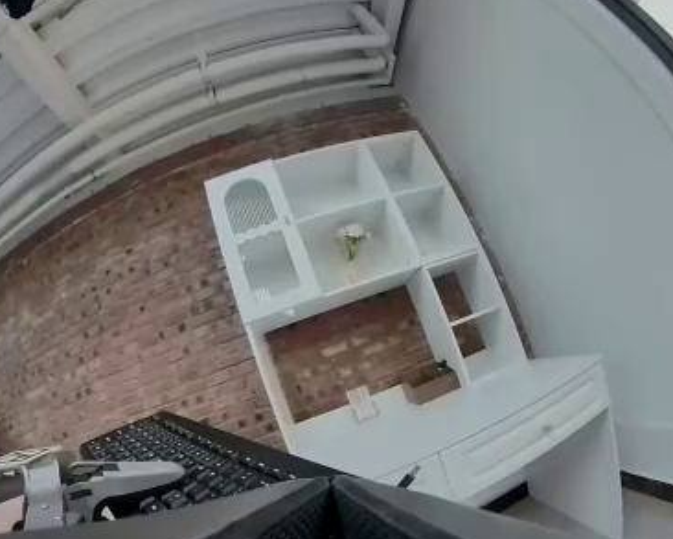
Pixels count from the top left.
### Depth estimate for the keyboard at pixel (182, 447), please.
24.0 cm.

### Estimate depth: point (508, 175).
124.6 cm.

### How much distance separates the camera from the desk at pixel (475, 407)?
70.4 cm.

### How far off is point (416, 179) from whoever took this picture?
141.1 cm.

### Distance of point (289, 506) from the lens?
6.5 cm.

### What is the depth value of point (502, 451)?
52.1 cm.

